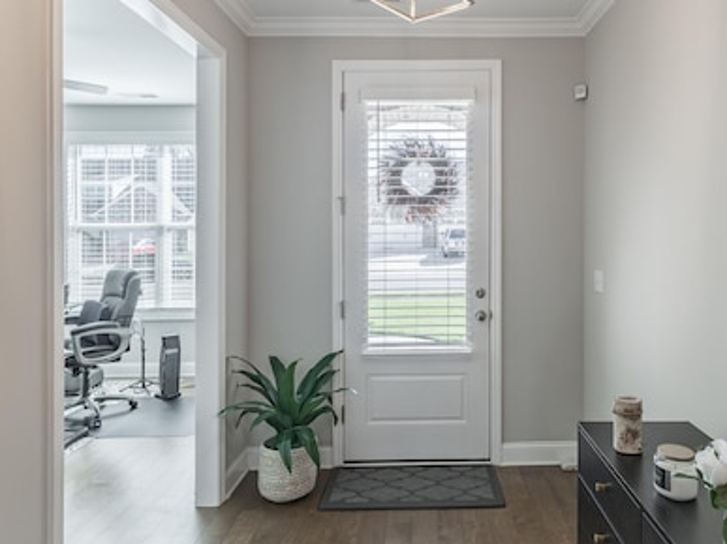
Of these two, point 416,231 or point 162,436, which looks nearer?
point 416,231

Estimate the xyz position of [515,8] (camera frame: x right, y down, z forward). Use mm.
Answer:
(855, -1473, 3191)

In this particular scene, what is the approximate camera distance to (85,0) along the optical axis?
3412 mm

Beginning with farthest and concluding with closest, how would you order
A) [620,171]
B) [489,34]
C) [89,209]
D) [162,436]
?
[89,209]
[162,436]
[489,34]
[620,171]

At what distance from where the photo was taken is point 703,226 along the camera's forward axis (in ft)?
6.39

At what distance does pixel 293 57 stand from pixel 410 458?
2.54 meters

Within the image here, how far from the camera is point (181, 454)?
4029mm

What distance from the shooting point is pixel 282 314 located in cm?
365

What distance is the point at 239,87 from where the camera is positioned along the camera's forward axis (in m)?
3.45

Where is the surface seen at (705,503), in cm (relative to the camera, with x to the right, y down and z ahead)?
(81, 55, 132)

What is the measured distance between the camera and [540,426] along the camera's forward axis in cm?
354

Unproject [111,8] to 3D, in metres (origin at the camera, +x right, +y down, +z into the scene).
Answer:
(-1.41, -1.51, 3.53)

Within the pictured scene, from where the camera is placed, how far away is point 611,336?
2.96 m

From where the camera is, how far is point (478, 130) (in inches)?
138

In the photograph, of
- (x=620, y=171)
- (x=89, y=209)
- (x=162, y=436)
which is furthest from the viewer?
(x=89, y=209)

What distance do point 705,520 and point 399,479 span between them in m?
2.33

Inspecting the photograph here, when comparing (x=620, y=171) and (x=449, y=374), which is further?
(x=449, y=374)

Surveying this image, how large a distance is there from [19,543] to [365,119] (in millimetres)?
2645

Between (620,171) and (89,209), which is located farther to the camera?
(89,209)

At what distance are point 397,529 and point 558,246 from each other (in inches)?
72.8

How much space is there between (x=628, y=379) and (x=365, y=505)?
1.49m

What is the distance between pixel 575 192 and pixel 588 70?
2.36ft

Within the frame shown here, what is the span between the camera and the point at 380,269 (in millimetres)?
3575
